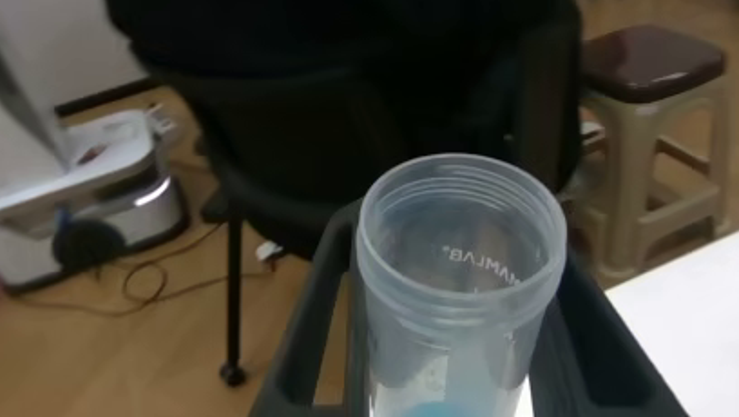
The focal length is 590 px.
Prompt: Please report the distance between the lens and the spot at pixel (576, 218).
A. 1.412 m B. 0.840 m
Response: A. 1.412 m

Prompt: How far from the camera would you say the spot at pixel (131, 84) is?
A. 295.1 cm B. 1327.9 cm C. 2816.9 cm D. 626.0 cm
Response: A. 295.1 cm

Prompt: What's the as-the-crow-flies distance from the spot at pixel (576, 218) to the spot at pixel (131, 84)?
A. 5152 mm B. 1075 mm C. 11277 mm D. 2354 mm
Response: D. 2354 mm

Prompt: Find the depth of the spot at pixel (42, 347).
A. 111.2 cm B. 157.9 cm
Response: B. 157.9 cm

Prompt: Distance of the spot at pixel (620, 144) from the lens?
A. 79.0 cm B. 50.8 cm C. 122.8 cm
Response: C. 122.8 cm

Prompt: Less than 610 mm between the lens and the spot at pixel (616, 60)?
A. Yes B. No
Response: B. No

